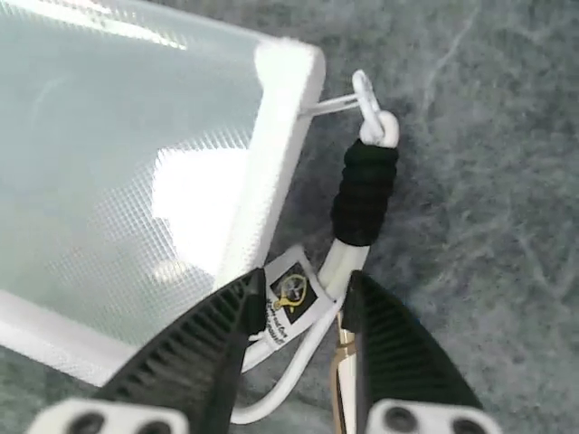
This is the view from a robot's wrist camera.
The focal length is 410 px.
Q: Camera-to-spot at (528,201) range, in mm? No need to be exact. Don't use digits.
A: one hundred thirty-nine millimetres
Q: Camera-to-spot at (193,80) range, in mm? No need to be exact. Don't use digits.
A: one hundred forty-seven millimetres
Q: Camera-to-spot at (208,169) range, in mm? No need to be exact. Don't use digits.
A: one hundred fifty-one millimetres
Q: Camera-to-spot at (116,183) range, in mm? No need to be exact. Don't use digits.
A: one hundred sixty millimetres
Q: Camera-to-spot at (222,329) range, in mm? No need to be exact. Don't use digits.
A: one hundred one millimetres
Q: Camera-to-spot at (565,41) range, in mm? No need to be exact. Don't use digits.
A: one hundred thirty-three millimetres
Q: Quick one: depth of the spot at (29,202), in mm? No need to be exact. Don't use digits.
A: one hundred sixty-five millimetres
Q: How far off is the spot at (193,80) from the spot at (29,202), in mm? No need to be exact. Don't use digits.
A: eighty-four millimetres
